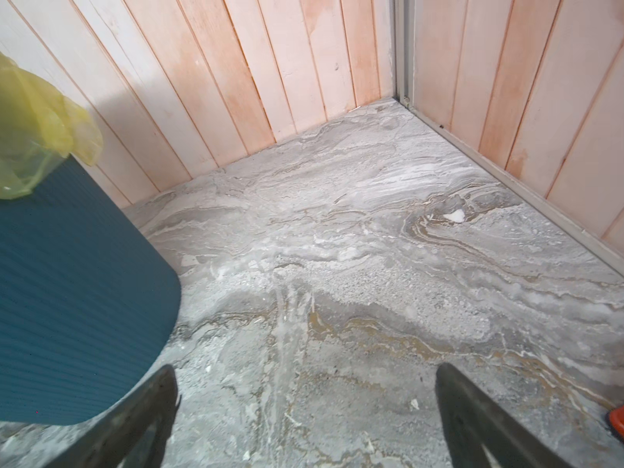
Prompt: Which is closest to the camera between the spot at (130, 192) and the spot at (399, 137)? Tell me briefly.
Response: Should be the spot at (399, 137).

Prompt: How far does the camera sit from the spot at (51, 38), in inches? Roughly is fine. Answer in a sentence.
Response: I'd say 15 inches.

Prompt: Tell me the distance from the viewpoint to the spot at (431, 192). Report lengths in inches. Roughly is fine. Tell me briefly.
Response: About 13 inches from the camera.

Prompt: Is the camera closer to the spot at (92, 94) than to the spot at (286, 337)? Reply YES or NO.
Response: NO

Prompt: What is the distance between the camera and the spot at (316, 392), in inches? Roughly is fine. Answer in a sentence.
Response: The spot at (316, 392) sits about 9 inches away.

